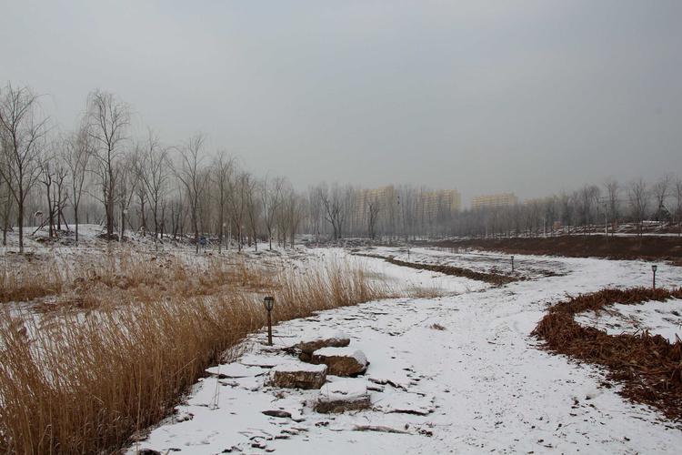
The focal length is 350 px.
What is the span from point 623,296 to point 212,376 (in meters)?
8.59

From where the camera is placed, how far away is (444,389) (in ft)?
10.9

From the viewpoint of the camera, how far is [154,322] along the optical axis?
347 centimetres

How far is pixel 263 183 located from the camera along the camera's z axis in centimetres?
4156

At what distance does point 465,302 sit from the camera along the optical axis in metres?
8.52

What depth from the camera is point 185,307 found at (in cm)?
430

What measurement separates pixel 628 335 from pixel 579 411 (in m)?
2.37

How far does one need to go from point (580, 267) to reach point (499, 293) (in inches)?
471

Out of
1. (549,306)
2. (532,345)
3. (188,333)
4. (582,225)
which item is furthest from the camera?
(582,225)

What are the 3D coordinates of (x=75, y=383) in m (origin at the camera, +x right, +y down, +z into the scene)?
(-1.87, 1.10, 2.46)

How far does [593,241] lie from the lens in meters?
34.8

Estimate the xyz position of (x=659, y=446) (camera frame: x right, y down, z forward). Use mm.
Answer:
(1897, 1302, 2076)

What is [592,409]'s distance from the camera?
8.62 feet

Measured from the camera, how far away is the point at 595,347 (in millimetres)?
3863

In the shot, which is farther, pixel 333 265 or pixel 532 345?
pixel 333 265

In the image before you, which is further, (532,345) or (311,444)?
(532,345)

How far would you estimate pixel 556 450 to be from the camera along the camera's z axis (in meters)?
2.16

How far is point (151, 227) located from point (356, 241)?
30.3m

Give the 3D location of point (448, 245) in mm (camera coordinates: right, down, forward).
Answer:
(16029, 2638, 51875)

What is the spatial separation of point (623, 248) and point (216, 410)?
3483 centimetres

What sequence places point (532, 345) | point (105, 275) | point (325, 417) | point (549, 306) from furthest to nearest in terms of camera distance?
point (549, 306), point (105, 275), point (532, 345), point (325, 417)

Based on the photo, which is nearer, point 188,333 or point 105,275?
point 188,333

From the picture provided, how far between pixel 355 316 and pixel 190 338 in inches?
136
